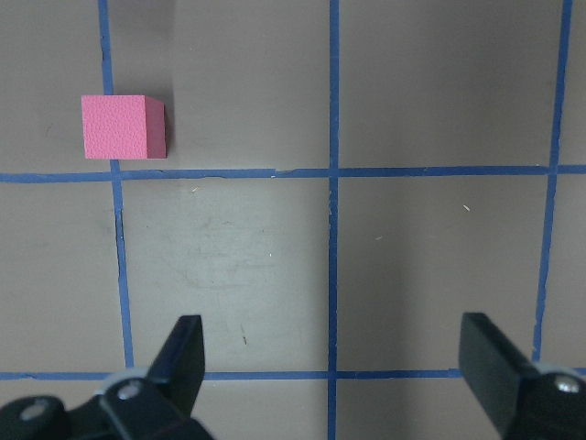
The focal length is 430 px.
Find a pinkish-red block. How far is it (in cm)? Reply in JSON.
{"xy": [123, 124], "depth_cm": 40.5}
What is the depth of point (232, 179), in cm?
47.2
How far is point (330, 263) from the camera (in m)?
0.49
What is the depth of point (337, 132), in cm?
46.3
